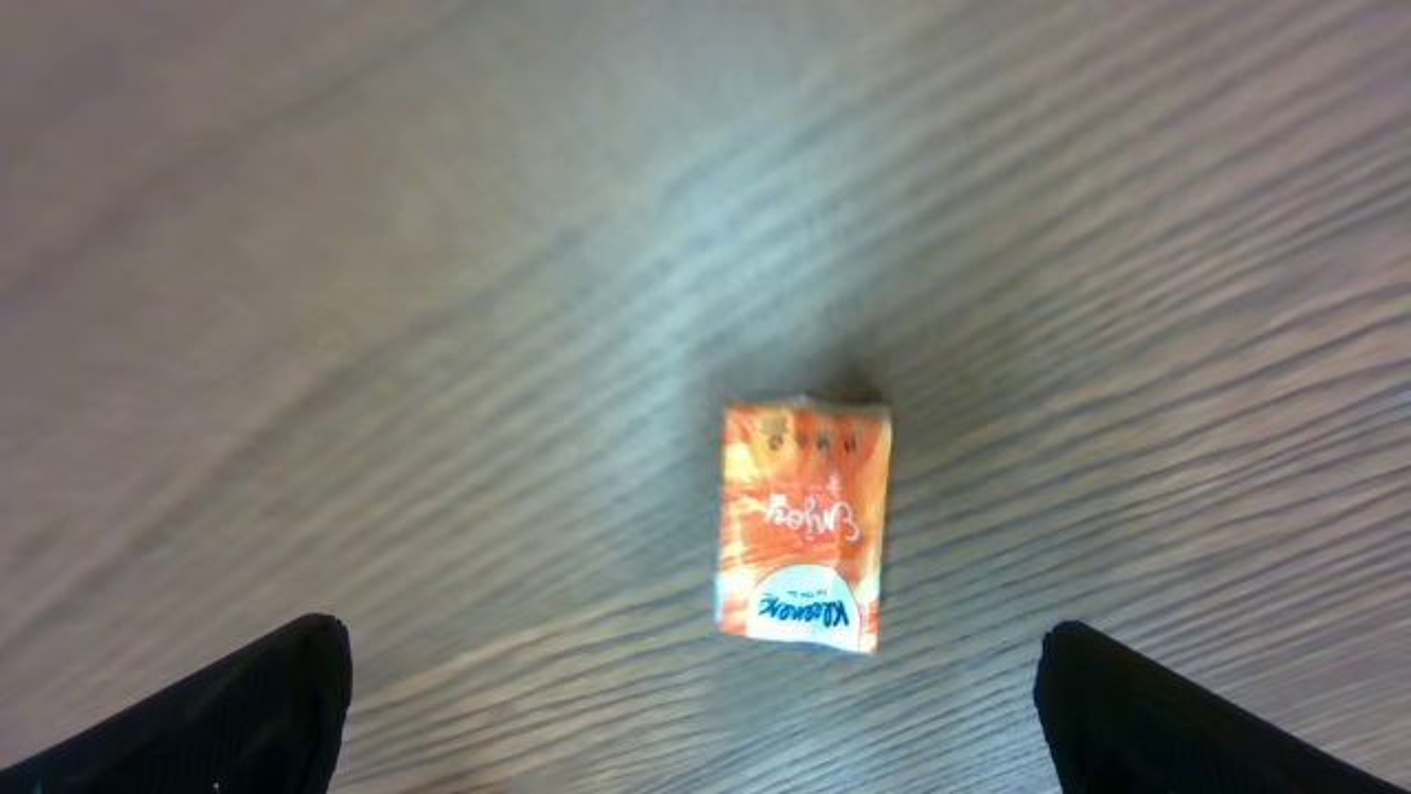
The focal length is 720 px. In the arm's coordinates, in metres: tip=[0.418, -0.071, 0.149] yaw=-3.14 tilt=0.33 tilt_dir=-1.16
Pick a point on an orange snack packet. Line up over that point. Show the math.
Orange snack packet: at (805, 455)
Going straight down, the gripper lands at: (757, 459)
Offset right in the image ≈ 0.015 m
Offset up in the image ≈ 0.002 m
Image right, in the arm's axes = (cos(yaw), sin(yaw)) = (cos(-3.14), sin(-3.14)) = (-1.000, -0.002)
Image up, in the arm's axes = (-sin(yaw), cos(yaw)) = (0.002, -1.000)
Move = offset right × image right + offset up × image up = 0.015 × (-1.000, -0.002) + 0.002 × (0.002, -1.000) = (-0.015, -0.002) m
New position = tip + move = (0.418, -0.071) + (-0.015, -0.002) = (0.403, -0.073) m
Length of the move = √((-0.015)² + (-0.002)²) = 0.015 m
Lined up already (within 0.02 m)? 0.015 < 0.02, so yes
